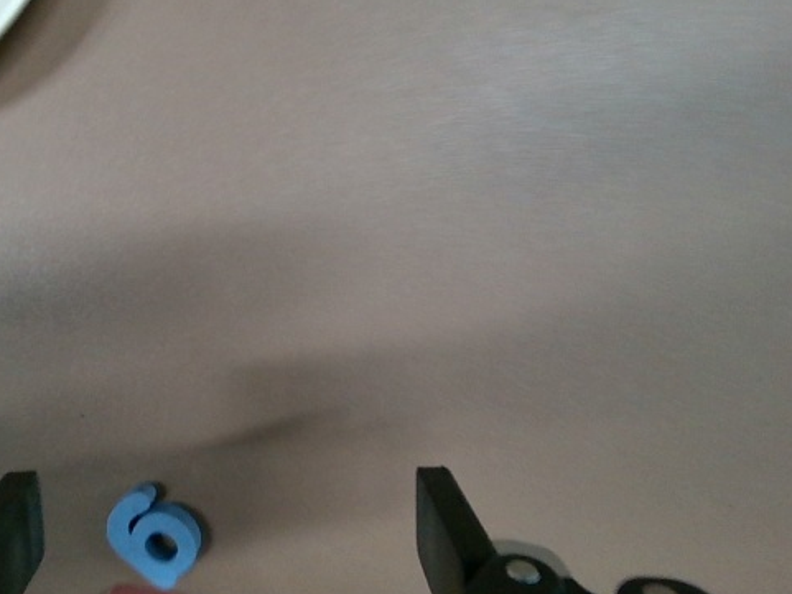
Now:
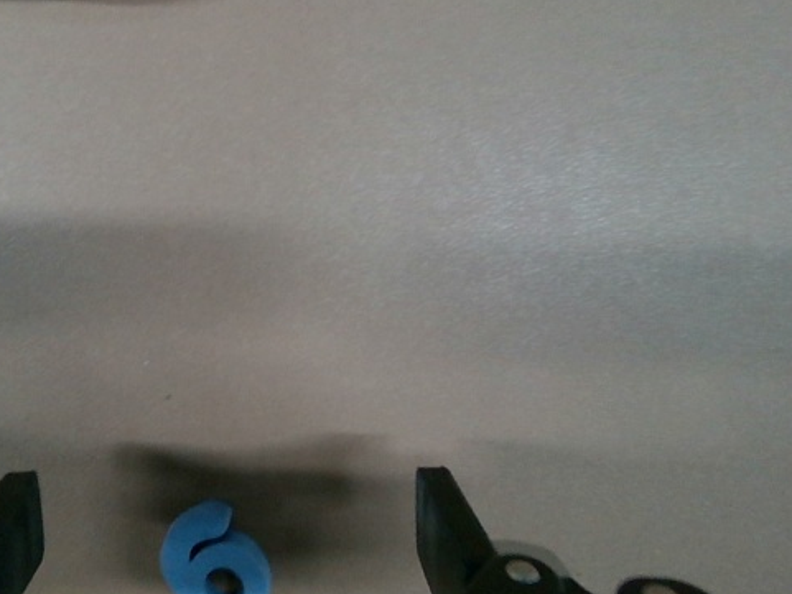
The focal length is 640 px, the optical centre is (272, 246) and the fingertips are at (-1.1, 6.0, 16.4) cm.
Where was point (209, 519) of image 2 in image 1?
[138, 498]
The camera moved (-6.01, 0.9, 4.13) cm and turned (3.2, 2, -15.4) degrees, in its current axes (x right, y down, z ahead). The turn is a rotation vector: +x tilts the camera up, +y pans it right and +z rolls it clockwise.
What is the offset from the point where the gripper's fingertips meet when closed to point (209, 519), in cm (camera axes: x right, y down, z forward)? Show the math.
Match in image 1: (138, 498)
Lens distortion: small
With the camera's turn undone = (138, 498) rotated by (-3.2, -2, 15.4) degrees = (42, 493)
Parallax in x = 42 − 209 = -167 px
Pixels from centre = 42 − 272 = -230 px
Depth = (focal length × move right − pixels from centre × move ahead) / parallax = (640 × (-6.01) − (-230) × 4.13) / (-167) = (-3846.4 − (-949.9)) / (-167) = -2896.5 / (-167) = 17.3 cm
Right of the camera = (x − centre x) × depth / focal length = (209 − 272) × 17.3 / 640 = -1.7 cm
Down from the camera = (y − centre y) × depth / focal length = (519 − 246) × 17.3 / 640 = 7.4 cm
Offset = (right, down, depth) − fingertips = (-1.7, 7.4, 17.3) − (-1.1, 6.0, 16.4) = (-0.6, 1.4, 0.9) cm
If I closed now, would that point be between the fingertips? maybe
